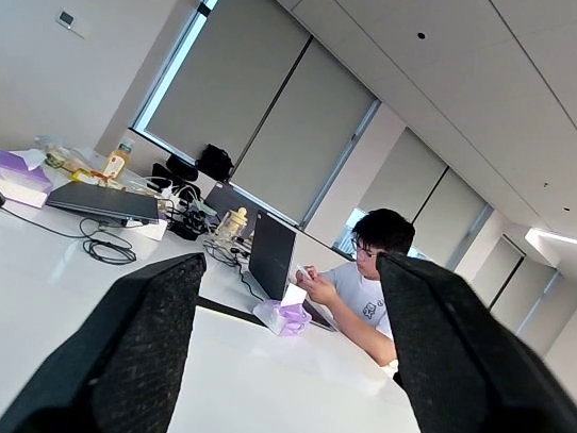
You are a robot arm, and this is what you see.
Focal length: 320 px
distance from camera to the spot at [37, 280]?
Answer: 40.9 cm.
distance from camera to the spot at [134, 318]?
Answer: 6.0 cm.
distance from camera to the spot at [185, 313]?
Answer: 8.5 cm.
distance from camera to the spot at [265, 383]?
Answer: 48.9 cm.
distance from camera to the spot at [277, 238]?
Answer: 96.1 cm.
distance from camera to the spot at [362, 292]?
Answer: 123.1 cm.
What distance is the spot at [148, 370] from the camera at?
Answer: 6.4 cm.
